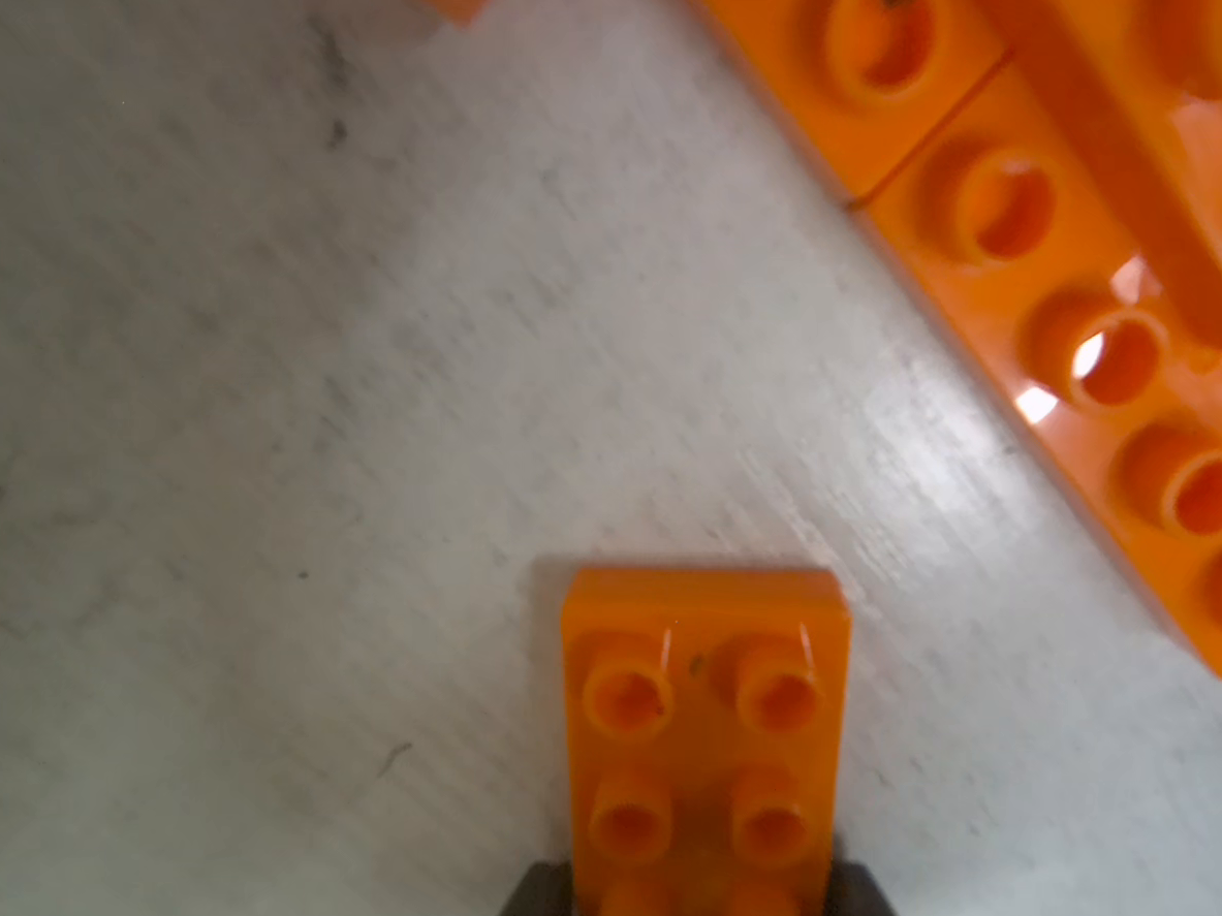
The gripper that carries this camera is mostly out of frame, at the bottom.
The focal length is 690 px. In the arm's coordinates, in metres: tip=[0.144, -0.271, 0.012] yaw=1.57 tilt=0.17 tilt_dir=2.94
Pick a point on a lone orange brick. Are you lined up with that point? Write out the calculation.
Lone orange brick: pixel (703, 728)
Going straight down, the gripper lands at: (697, 898)
Offset right in the image ≈ 0.000 m
Offset up in the image ≈ 0.030 m
Image right, in the arm's axes = (cos(yaw), sin(yaw)) = (cos(1.57), sin(1.57)) = (0.001, 1.000)
Image up, in the arm's axes = (-sin(yaw), cos(yaw)) = (-1.000, 0.001)
Move = offset right × image right + offset up × image up = 0.000 × (0.001, 1.000) + 0.030 × (-1.000, 0.001) = (-0.030, 0.000) m
New position = tip + move = (0.144, -0.271) + (-0.030, 0.000) = (0.114, -0.271) m
Distance to move = √((-0.030)² + 0.000²) = 0.030 m
Lined up (within 0.02 m)? 0.030 ≥ 0.02, so no
